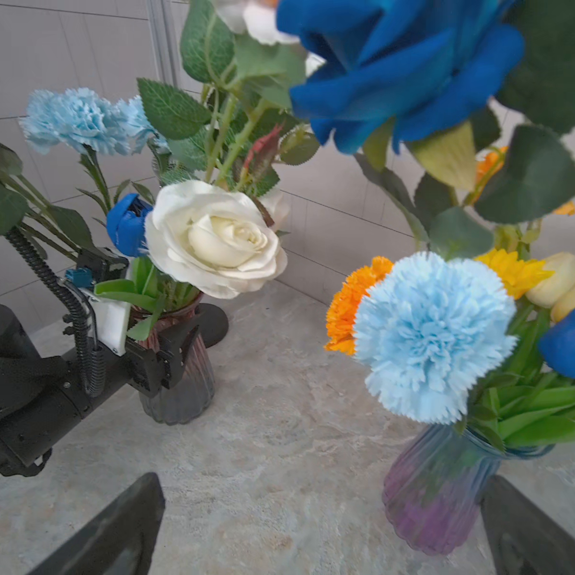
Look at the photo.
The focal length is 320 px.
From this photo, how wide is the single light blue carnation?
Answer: ~5.8 cm.
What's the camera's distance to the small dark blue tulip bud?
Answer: ~21.3 cm.
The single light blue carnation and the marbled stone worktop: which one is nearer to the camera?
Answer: The single light blue carnation.
